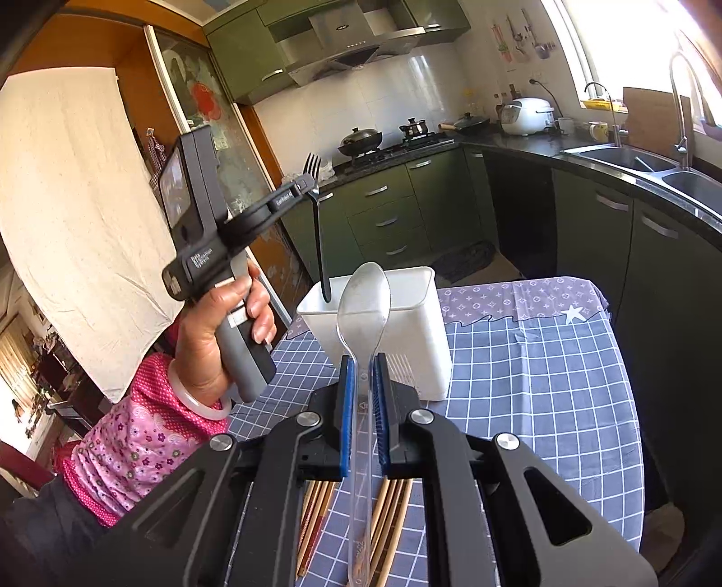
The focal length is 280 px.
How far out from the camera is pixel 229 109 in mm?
1394

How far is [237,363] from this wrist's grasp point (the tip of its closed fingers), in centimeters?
12.6

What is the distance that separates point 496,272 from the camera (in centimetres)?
161.1

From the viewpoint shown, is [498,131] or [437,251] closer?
[498,131]

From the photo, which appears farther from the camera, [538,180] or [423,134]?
[423,134]

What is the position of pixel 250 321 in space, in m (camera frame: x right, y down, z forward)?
(-0.089, 0.019, 0.217)

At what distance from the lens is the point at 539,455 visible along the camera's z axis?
0.676 ft

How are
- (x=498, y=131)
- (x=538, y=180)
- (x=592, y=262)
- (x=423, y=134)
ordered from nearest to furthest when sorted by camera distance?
(x=592, y=262) → (x=538, y=180) → (x=498, y=131) → (x=423, y=134)

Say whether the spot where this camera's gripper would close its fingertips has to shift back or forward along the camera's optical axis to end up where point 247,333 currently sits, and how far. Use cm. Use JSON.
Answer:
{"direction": "forward", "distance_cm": 8.3}

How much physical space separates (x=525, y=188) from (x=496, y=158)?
26.0cm

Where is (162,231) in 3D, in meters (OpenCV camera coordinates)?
(-0.935, -0.317, 1.054)

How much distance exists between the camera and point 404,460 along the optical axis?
0.219 ft

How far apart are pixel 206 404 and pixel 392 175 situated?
5.483ft

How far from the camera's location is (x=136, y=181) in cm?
91.3

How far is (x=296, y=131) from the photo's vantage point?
6.153 ft

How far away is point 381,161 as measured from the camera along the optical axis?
1.602m

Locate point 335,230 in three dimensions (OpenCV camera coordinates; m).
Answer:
(-0.153, -0.449, 1.799)

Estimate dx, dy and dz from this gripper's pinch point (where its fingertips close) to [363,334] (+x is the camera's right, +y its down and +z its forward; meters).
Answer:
(0.001, -0.019, 0.002)

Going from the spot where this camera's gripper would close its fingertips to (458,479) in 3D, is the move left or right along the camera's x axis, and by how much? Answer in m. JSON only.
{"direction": "right", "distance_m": 0.023}

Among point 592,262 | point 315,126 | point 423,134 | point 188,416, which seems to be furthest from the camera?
point 315,126

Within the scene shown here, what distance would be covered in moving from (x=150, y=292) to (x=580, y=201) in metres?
1.610

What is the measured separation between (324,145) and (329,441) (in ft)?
7.413

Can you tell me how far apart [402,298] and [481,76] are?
86.57 inches

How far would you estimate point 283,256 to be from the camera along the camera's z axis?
169.6 cm

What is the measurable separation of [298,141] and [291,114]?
0.243m

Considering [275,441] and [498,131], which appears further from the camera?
[498,131]

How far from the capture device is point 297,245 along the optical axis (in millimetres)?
1842
